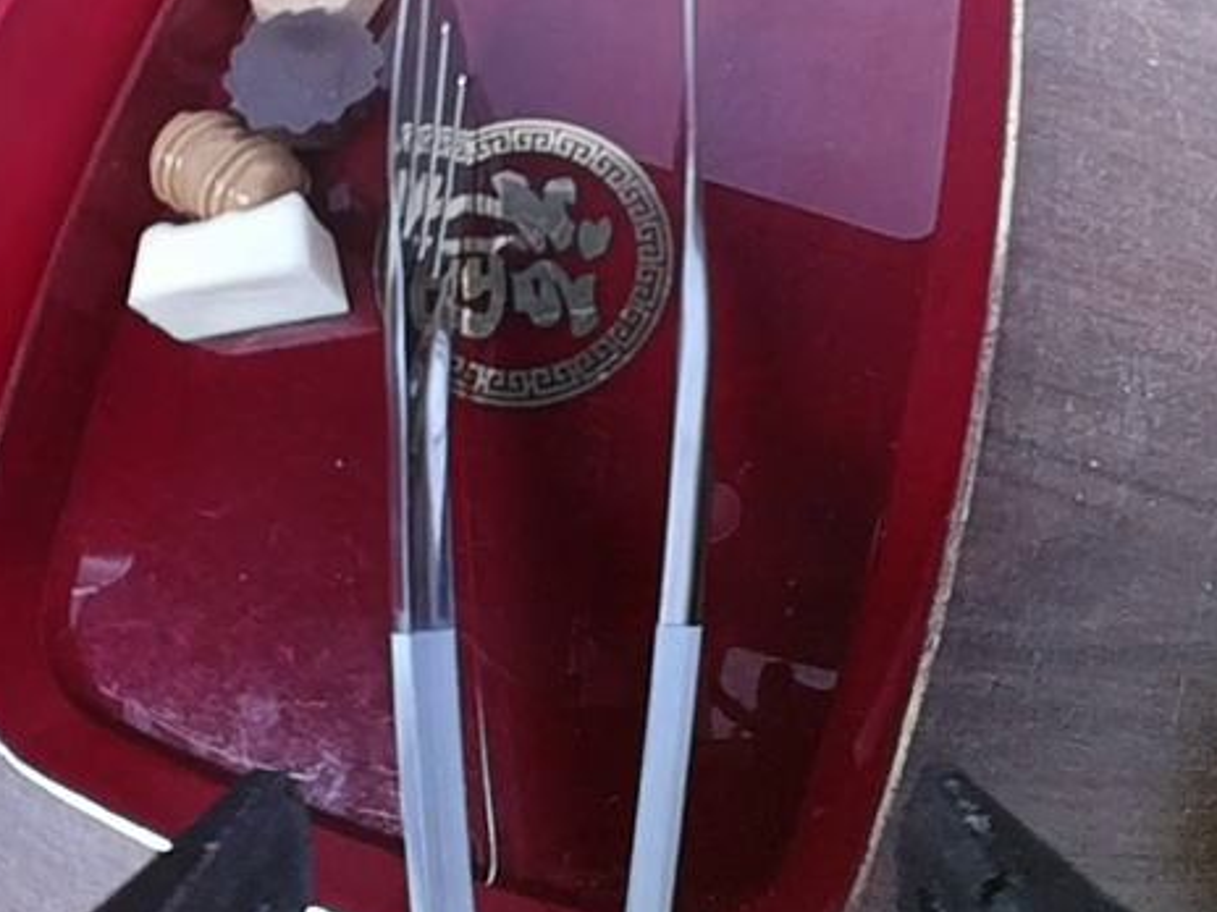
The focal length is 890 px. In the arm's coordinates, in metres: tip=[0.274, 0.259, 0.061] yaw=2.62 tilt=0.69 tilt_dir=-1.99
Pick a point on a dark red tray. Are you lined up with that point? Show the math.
Dark red tray: at (171, 625)
Going straight down, the gripper lands at: (623, 746)
Error right in the image: about -0.084 m
Error up in the image: about 0.018 m
Image right, in the arm's axes = (cos(yaw), sin(yaw)) = (cos(2.62), sin(2.62)) = (-0.867, 0.498)
Image up, in the arm's axes = (-sin(yaw), cos(yaw)) = (-0.498, -0.867)
Move = error right * image right + error up * image up = -0.084 * (-0.867, 0.498) + 0.018 * (-0.498, -0.867) = (0.064, -0.057) m
Goal = tip + move = (0.274, 0.259) + (0.064, -0.057) = (0.338, 0.202) m
Distance to move = sqrt(0.064^2 + (-0.057)^2) = 0.086 m
Lined up (within 0.02 m)? 0.086 >= 0.02, so no
